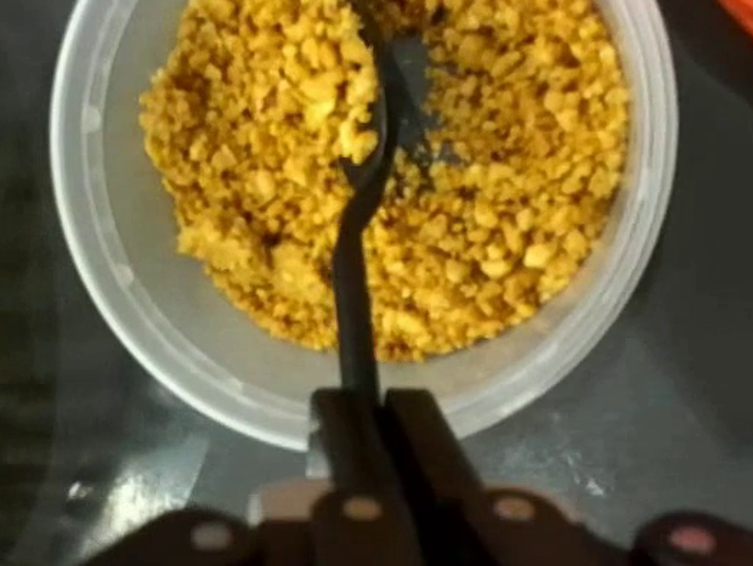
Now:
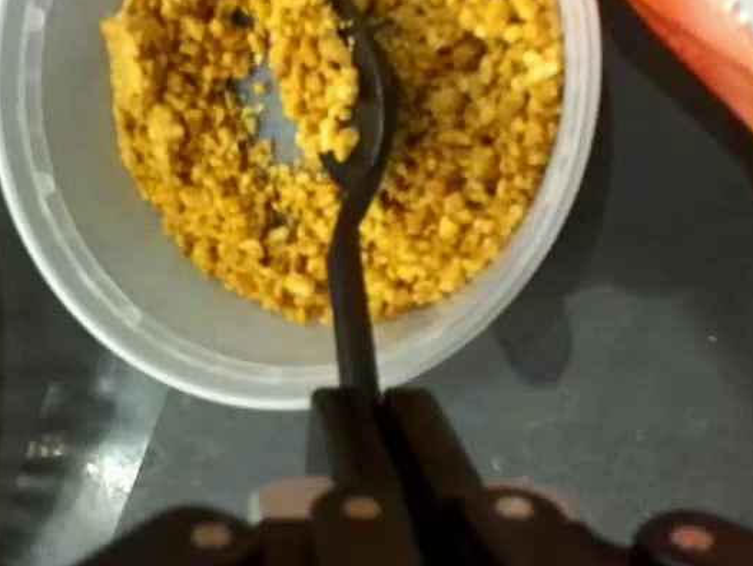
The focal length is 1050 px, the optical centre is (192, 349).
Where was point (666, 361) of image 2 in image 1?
[744, 353]
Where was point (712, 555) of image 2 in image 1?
on the gripper
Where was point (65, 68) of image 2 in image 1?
[139, 70]
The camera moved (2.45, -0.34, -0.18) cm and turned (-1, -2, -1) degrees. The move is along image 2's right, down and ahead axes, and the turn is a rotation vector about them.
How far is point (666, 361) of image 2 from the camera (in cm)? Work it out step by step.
Same point in image 1: (744, 353)
Lens distortion: small
Corrected for the turn = (744, 353) rotated by (1, 2, 1) degrees = (792, 345)
Disparity in x = 792 - 666 = 126 px
Pixels from centre = 792 - 192 = 600 px
Depth = (focal length * move right - pixels from centre * move ahead) / disparity = (1050 * 2.45 - 600 * (-0.18)) / 126 = (2572.5 - (-108)) / 126 = 2680.5 / 126 = 21.3 cm
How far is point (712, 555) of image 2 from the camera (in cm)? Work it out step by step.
Same point in image 1: it moves with the camera, so can't triangulate
Depth by eye ~ 11.5 cm
